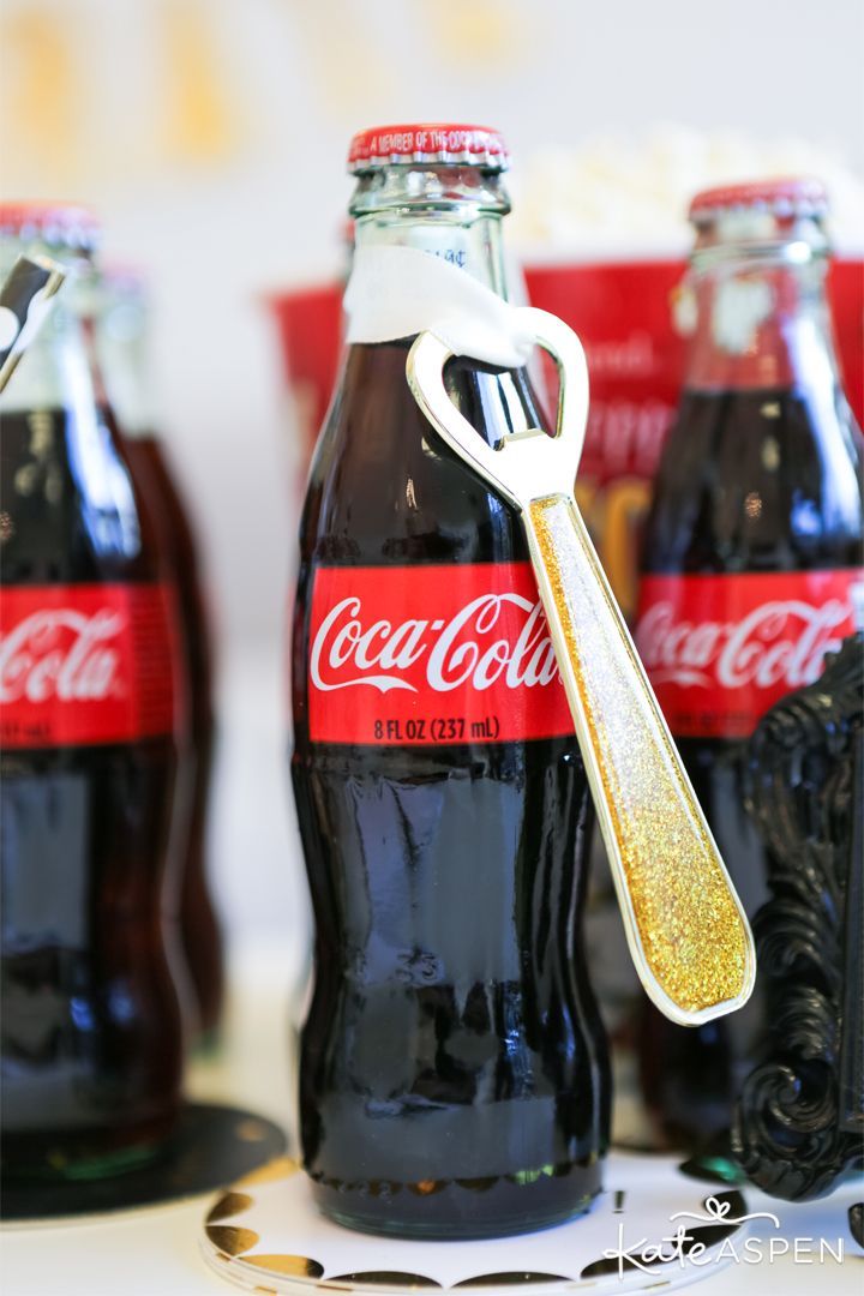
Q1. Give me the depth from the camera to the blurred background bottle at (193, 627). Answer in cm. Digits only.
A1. 64.3

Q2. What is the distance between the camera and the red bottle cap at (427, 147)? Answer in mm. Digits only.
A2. 436

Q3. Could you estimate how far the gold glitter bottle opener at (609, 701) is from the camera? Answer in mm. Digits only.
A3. 425

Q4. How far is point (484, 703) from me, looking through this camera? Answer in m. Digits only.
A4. 0.436

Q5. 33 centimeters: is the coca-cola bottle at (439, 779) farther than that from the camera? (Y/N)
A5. Y.

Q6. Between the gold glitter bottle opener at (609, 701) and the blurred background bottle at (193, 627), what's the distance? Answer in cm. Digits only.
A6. 23.7

